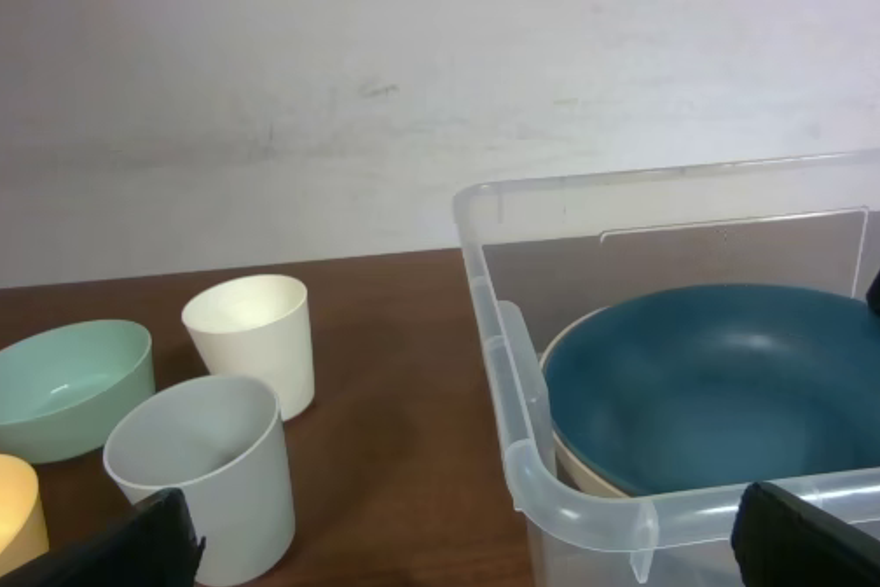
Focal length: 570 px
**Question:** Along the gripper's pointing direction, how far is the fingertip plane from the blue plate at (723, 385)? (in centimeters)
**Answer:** 22.7 cm

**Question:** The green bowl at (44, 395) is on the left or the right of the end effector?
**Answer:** Left

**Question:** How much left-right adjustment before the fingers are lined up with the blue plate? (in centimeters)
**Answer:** 15.6 cm to the right

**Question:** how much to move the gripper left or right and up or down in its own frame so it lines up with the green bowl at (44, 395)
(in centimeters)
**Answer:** 31.4 cm to the left and 16.1 cm down

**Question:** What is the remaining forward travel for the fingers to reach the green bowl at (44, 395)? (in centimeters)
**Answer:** 27.2 cm

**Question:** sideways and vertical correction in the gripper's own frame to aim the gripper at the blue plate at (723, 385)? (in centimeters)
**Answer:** 15.6 cm to the right and 12.1 cm down

